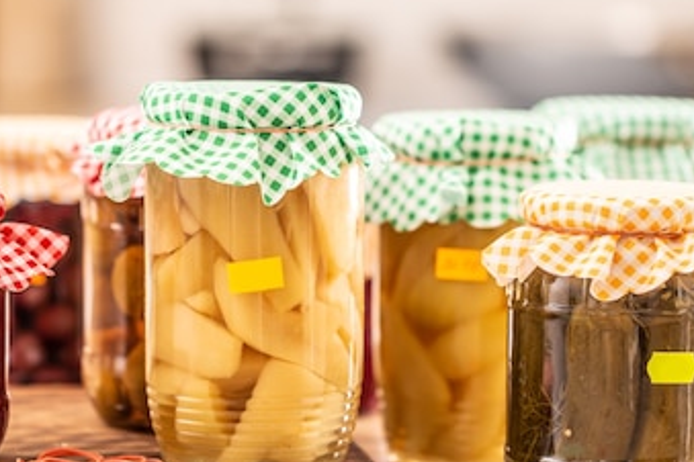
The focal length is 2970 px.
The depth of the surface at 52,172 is 152 centimetres.
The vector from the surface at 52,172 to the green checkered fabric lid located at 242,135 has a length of 26 centimetres.
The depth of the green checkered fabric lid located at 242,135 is 129 centimetres.
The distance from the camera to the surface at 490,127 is 138 centimetres.
